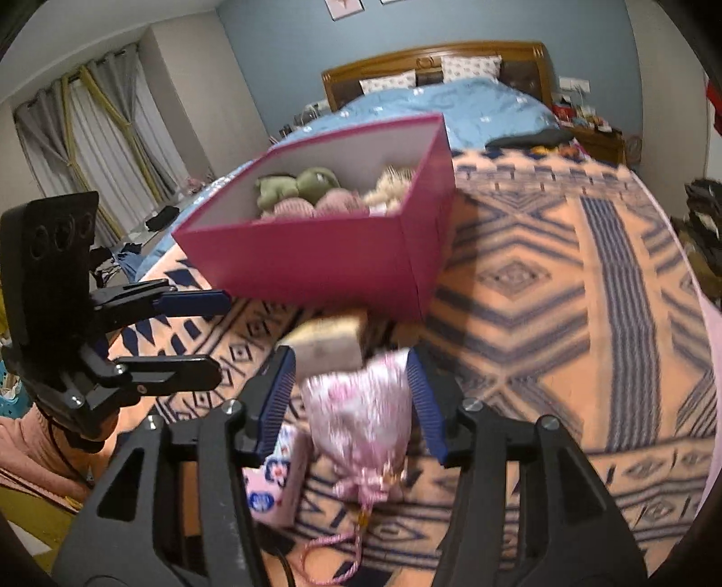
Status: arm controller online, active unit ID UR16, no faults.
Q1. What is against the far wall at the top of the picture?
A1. It's a bed with a wooden headboard and blue bedding.

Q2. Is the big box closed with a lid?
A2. No, it's open.

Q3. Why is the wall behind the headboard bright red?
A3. That wall isn't red; it's a greyish blue.

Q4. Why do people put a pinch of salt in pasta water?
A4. It seasons the pasta as it cooks.

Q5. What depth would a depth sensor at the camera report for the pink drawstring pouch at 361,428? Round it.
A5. 14 cm

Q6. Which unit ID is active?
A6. UR16

